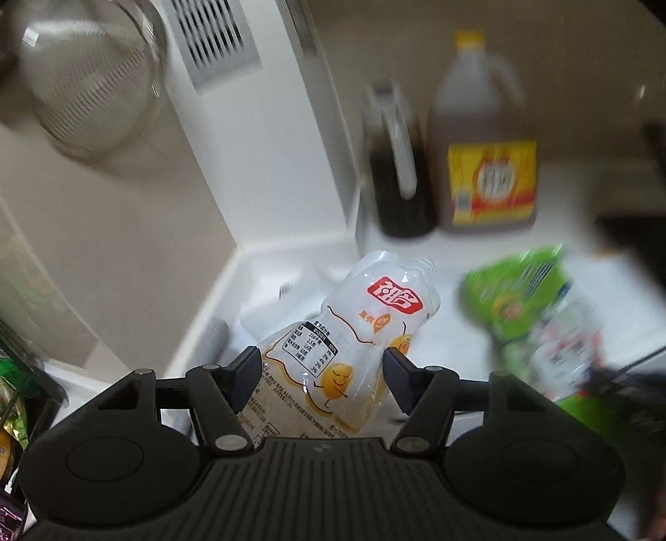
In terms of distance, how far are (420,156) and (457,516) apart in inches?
13.26

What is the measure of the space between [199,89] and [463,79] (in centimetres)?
26.7

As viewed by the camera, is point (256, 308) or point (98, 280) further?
point (256, 308)

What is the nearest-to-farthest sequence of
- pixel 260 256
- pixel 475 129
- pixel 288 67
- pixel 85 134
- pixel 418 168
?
1. pixel 85 134
2. pixel 288 67
3. pixel 475 129
4. pixel 418 168
5. pixel 260 256

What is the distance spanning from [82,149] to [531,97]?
50.6 cm

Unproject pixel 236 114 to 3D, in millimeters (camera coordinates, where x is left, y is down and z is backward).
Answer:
(87, -161, -267)

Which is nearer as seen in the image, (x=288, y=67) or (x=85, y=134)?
(x=85, y=134)

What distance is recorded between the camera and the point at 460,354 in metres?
0.227

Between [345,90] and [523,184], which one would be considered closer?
[523,184]

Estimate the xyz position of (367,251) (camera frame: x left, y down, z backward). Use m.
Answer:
(-0.052, -0.032, -0.383)

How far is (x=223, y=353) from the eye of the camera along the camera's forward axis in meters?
0.290

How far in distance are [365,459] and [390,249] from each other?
1.103ft

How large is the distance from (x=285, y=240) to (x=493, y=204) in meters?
0.244

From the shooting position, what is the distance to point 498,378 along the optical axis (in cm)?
8.6

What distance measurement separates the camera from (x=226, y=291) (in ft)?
1.074

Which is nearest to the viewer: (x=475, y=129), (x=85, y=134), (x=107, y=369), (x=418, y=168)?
(x=85, y=134)

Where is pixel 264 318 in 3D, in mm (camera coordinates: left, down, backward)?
(64, 43, -323)

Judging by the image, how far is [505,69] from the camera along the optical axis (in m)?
0.241

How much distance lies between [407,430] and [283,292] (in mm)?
293

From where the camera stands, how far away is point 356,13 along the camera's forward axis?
0.280 meters

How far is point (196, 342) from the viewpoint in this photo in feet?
0.877

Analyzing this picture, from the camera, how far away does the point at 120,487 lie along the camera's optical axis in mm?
38

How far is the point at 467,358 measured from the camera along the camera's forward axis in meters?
0.223
